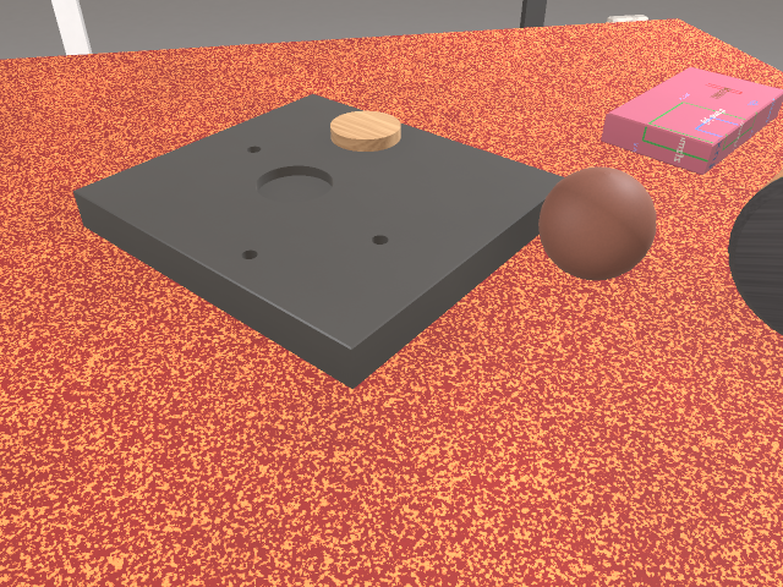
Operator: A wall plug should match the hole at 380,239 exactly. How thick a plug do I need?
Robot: 6 mm
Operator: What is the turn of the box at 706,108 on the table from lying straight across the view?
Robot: 47 deg
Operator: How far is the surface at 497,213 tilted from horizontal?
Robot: 0 deg
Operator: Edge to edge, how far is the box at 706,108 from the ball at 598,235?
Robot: 91 mm
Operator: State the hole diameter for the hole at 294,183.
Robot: 33 mm
